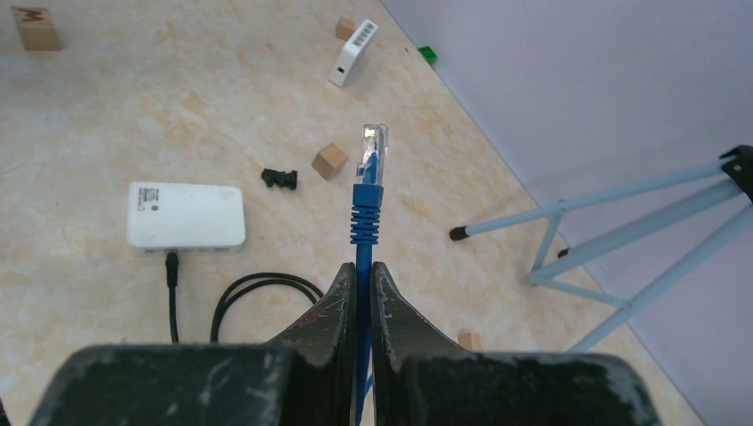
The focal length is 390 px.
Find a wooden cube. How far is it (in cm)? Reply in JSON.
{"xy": [330, 159], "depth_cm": 47.9}
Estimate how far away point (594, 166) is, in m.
0.633
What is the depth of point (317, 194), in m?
0.482
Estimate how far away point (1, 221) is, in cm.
32.2
